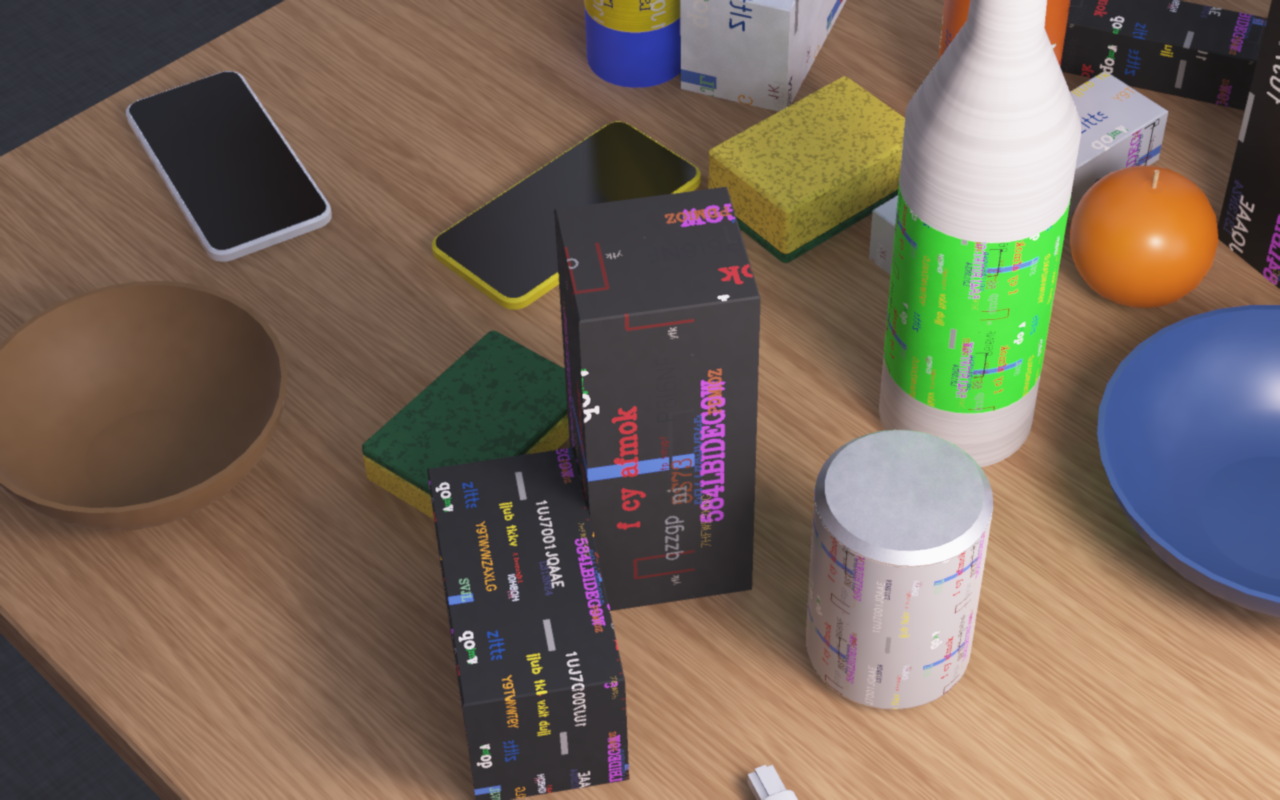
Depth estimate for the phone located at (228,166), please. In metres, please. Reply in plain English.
1.197 m from the camera.
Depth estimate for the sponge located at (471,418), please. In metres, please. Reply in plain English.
1.042 m from the camera.
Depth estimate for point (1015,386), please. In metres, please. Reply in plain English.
1.012 m from the camera.
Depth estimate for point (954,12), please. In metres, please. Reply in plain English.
1.140 m from the camera.
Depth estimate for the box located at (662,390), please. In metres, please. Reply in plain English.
0.888 m from the camera.
